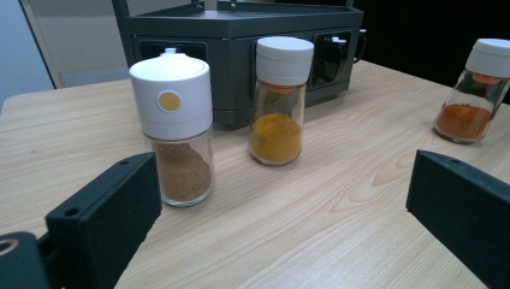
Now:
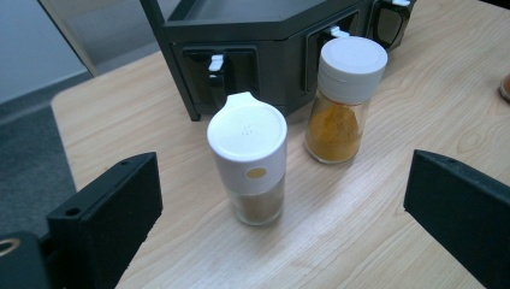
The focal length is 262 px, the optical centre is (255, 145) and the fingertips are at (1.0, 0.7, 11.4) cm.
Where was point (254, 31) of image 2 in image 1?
[206, 29]
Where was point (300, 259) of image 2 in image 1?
[219, 243]
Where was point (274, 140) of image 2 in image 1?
[195, 72]
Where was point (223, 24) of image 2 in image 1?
[179, 19]
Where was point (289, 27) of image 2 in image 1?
[238, 29]
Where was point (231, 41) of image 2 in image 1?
[185, 37]
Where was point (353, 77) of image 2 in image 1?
[282, 53]
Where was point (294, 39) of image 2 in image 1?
[242, 41]
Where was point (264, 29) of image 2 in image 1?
[215, 27]
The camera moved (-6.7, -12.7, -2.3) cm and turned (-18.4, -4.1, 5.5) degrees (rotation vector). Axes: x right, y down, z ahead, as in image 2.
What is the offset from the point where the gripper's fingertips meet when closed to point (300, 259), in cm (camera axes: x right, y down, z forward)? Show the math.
Match in image 1: (219, 243)
Lens distortion: small
With the camera's turn undone = (219, 243) rotated by (18.4, 4.1, -5.5) degrees = (245, 156)
Parallax in y = 156 - 259 = -103 px
Pixels from centre = 156 - 145 = 11 px
Depth = (focal length · move down - pixels from centre · move ahead) / parallax = (262 · (-12.7) - 11 · (-2.3)) / (-103) = (-3327.4 - (-25.3)) / (-103) = -3302.1 / (-103) = 32.1 cm
Right of the camera = (x - centre x) · depth / focal length = (300 - 255) · 32.1 / 262 = 5.5 cm
Down from the camera = (y - centre y) · depth / focal length = (259 - 145) · 32.1 / 262 = 14.0 cm
Offset = (right, down, depth) - fingertips = (5.5, 14.0, 32.1) - (1.0, 0.7, 11.4) = (4.5, 13.3, 20.7) cm
Is that point where the fingertips would close? no
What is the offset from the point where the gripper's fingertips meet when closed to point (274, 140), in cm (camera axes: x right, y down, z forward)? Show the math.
Match in image 1: (195, 72)
Lens distortion: small
With the camera's turn undone = (195, 72) rotated by (18.4, 4.1, -5.5) degrees = (195, -23)
Parallax in y = -23 - 140 = -163 px
Pixels from centre = -23 - 145 = -168 px
Depth = (focal length · move down - pixels from centre · move ahead) / parallax = (262 · (-12.7) - (-168) · (-2.3)) / (-163) = (-3327.4 - 386.4) / (-163) = -3713.8 / (-163) = 22.8 cm
Right of the camera = (x - centre x) · depth / focal length = (274 - 255) · 22.8 / 262 = 1.7 cm
Down from the camera = (y - centre y) · depth / focal length = (140 - 145) · 22.8 / 262 = -0.4 cm
Offset = (right, down, depth) - fingertips = (1.7, -0.4, 22.8) - (1.0, 0.7, 11.4) = (0.7, -1.1, 11.4) cm
Is that point where the fingertips would close? no
